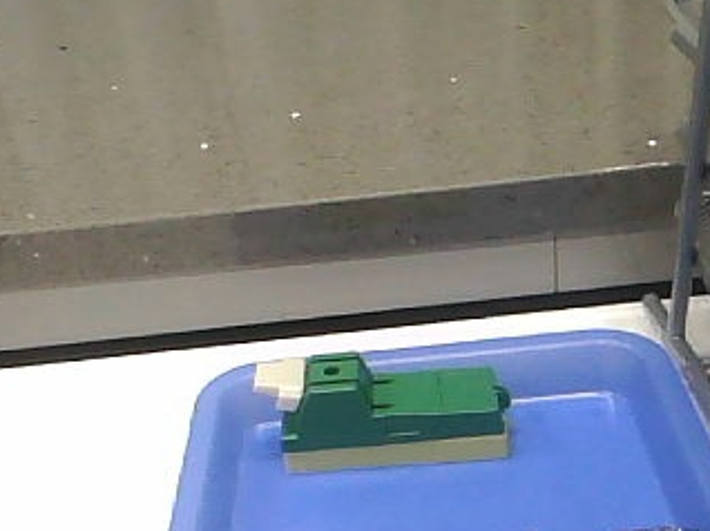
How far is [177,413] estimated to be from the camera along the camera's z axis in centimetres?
64.3

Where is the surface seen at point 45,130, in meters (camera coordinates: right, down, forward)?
(-0.231, -0.101, 0.819)

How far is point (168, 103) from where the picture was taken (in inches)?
33.23

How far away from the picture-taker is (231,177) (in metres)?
0.706

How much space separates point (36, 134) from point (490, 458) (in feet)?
1.433

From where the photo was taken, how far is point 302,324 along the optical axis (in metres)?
0.709

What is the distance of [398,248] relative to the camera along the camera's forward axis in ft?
2.217

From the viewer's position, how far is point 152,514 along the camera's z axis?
56.9 cm

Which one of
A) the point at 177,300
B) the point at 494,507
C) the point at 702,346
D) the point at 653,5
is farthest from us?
the point at 653,5

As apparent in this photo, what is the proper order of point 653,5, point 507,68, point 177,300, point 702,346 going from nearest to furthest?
point 702,346 < point 177,300 < point 507,68 < point 653,5

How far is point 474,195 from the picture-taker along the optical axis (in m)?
0.657

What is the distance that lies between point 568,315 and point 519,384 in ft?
0.312

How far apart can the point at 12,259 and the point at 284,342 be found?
17.6 cm

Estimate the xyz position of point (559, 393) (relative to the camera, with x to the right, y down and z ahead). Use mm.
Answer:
(114, 71, 610)

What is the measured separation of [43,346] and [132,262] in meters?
0.091

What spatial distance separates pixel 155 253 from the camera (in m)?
0.675

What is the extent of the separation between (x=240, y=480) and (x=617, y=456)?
0.197 meters

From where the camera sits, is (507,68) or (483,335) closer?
(483,335)

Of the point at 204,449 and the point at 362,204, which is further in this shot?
the point at 362,204

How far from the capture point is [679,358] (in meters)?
0.601

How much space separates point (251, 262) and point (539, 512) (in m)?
0.245

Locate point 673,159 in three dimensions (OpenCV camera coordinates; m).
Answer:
(0.189, -0.063, 0.654)

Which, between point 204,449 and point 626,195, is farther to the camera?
point 626,195
